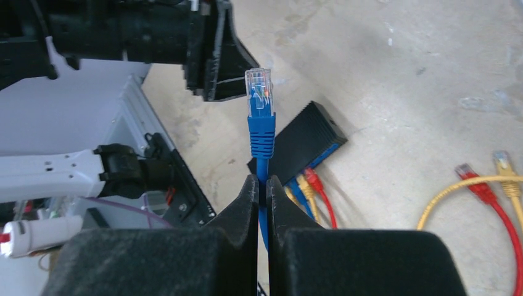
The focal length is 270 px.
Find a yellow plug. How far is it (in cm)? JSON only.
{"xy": [304, 185], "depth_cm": 35.3}
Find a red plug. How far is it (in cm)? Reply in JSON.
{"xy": [480, 189], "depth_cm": 26.0}
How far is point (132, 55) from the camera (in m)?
0.244
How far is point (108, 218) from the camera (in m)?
0.698
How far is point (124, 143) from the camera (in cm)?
68.4
